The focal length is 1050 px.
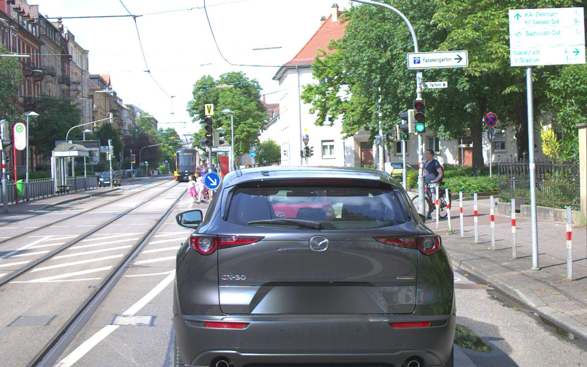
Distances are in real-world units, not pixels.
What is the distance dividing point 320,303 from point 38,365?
2.91 meters

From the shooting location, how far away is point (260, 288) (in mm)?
6111

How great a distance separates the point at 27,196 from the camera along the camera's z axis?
149ft

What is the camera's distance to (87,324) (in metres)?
10.3

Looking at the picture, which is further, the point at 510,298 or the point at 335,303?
the point at 510,298

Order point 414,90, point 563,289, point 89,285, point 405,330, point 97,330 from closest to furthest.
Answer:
point 405,330 < point 97,330 < point 563,289 < point 89,285 < point 414,90

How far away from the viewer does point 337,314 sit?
241 inches

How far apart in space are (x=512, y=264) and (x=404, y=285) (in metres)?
9.57

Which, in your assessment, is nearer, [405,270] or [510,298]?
[405,270]

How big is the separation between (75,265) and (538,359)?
30.8 feet

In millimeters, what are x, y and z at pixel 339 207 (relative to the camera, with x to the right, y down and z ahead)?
(384, 219, 8350)

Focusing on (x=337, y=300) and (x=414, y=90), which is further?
(x=414, y=90)

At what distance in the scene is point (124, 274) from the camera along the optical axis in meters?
15.3

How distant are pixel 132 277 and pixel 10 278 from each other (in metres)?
1.85

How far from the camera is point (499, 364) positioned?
8417 millimetres

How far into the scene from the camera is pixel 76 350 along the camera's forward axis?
868cm

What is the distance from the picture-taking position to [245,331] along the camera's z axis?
6.12 m

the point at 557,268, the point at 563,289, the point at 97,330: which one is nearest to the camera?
the point at 97,330

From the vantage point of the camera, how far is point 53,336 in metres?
9.45

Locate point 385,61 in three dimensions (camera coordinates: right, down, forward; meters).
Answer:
(4.14, -5.19, 46.20)

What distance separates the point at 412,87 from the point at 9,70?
34.0 m

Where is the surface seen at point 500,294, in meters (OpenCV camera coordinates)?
(2.77, 1.52, 13.88)

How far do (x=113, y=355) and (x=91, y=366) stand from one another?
0.48 m
